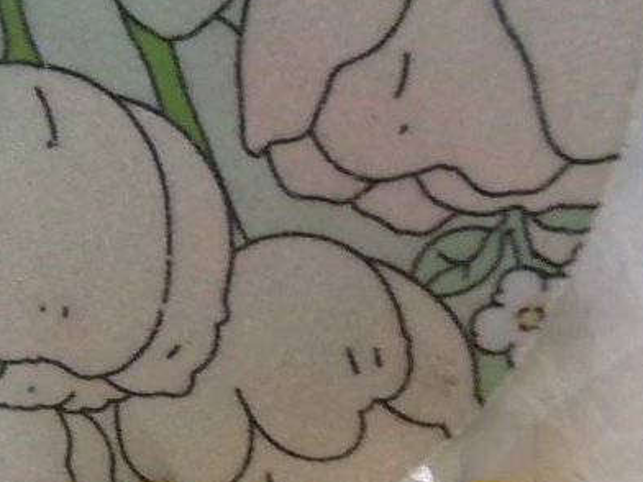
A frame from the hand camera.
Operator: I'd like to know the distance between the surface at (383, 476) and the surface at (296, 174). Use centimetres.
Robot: The distance from the surface at (383, 476) to the surface at (296, 174) is 4.4 centimeters.
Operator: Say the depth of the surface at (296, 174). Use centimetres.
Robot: The depth of the surface at (296, 174) is 7.7 centimeters.
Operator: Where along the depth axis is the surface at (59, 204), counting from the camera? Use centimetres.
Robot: In camera coordinates, the surface at (59, 204) has a depth of 7.8 centimeters.
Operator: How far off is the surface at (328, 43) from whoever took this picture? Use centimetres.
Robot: Measured from the camera, the surface at (328, 43) is 7.2 centimeters away.
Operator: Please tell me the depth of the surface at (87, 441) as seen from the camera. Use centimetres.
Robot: From the viewpoint of this photo, the surface at (87, 441) is 8.8 centimeters away.
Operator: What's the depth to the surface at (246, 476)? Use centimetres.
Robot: From the viewpoint of this photo, the surface at (246, 476) is 8.9 centimeters away.
